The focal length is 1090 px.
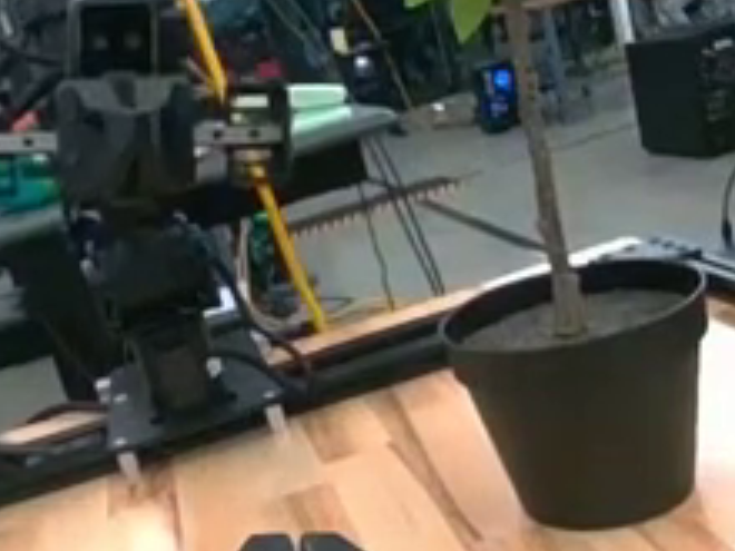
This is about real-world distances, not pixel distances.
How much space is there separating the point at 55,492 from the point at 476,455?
301mm

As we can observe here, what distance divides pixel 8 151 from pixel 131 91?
0.073 m

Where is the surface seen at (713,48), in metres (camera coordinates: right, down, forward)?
(1.374, -0.905, 4.793)

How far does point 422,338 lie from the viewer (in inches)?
32.44

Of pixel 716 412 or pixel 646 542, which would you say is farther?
pixel 716 412

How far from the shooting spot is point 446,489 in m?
0.590

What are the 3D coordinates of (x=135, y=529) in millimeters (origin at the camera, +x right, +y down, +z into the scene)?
(-141, 154, 637)

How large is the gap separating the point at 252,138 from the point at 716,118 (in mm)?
4503

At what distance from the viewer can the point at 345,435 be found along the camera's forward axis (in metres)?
0.704

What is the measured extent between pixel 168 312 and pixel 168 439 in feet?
0.292

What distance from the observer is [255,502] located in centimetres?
63.4

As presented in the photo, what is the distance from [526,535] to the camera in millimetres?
521

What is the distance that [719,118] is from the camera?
483.9 centimetres

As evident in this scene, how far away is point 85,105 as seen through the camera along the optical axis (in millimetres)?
549

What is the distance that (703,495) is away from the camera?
519mm

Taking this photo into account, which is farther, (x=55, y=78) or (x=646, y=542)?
(x=55, y=78)

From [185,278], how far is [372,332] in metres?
0.196

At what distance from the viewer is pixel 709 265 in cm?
80.1

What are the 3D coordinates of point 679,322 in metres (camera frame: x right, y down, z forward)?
(0.128, 0.021, 0.479)

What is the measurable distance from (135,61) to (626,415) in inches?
12.70
